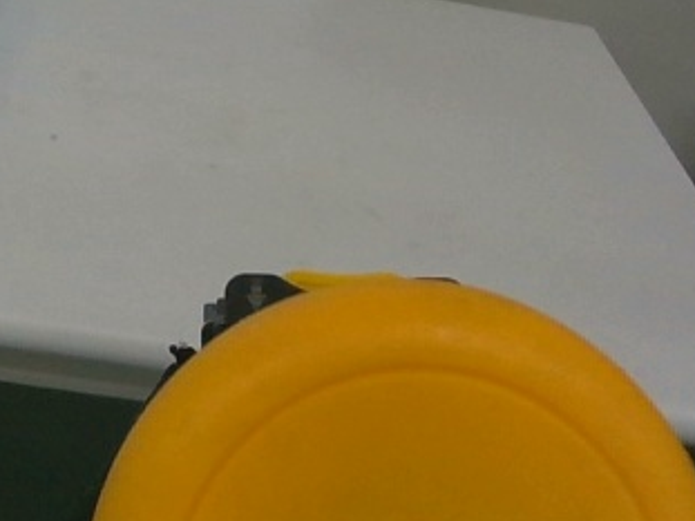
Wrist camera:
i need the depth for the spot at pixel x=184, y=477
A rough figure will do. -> around 74 mm
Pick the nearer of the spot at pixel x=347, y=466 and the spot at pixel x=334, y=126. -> the spot at pixel x=347, y=466
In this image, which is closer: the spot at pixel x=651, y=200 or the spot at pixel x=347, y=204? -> the spot at pixel x=347, y=204
